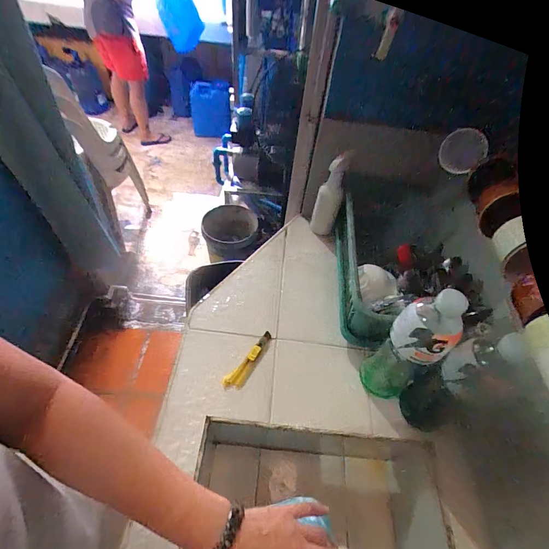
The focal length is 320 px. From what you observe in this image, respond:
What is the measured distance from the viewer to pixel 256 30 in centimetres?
147.7

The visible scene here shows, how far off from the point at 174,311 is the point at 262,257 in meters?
0.89

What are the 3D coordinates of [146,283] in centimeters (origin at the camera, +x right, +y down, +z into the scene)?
(-71.3, 5.0, 178.7)

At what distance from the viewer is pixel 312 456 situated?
76.6cm

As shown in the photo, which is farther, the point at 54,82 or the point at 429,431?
the point at 54,82

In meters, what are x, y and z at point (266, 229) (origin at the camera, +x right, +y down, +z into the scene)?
(-0.048, -0.255, 1.807)

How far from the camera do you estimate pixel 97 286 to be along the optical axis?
4.899ft

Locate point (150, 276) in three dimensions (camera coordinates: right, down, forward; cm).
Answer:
(-70.3, 1.1, 181.0)

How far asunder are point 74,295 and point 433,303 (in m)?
1.51

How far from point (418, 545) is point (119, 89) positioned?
2840mm

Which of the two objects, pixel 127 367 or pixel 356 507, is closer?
pixel 356 507

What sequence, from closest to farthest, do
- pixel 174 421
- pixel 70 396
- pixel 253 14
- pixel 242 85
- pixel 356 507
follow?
pixel 70 396
pixel 174 421
pixel 356 507
pixel 253 14
pixel 242 85

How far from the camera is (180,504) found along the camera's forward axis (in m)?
0.30

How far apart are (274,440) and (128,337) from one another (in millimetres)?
998

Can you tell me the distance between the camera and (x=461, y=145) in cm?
59.2

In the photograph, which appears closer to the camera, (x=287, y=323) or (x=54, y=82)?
(x=287, y=323)

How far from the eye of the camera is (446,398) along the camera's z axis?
0.59 metres

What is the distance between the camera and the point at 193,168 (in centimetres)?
237.3

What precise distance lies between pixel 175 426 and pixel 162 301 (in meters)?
1.17

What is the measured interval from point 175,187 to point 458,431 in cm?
234.8

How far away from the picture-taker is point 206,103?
92.41 inches

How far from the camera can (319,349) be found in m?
0.72

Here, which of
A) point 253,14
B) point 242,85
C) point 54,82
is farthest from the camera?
point 242,85
